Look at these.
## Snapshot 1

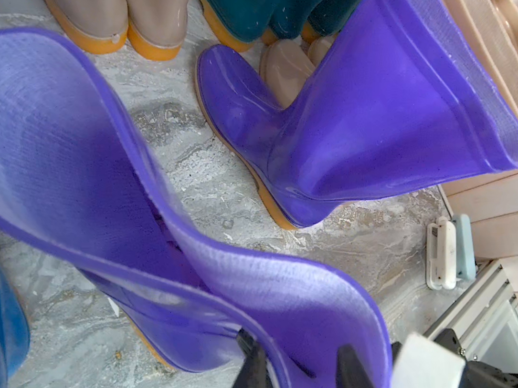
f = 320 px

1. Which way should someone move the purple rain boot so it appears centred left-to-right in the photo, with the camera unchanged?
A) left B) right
A
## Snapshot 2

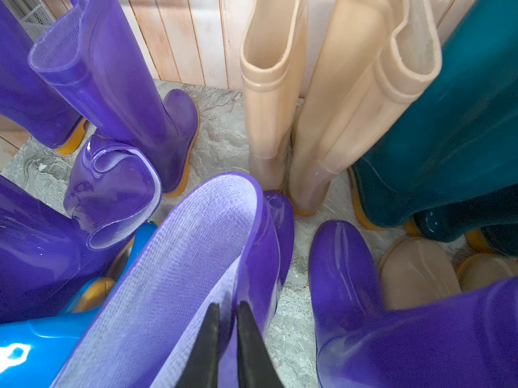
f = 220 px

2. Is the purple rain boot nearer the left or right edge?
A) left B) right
A
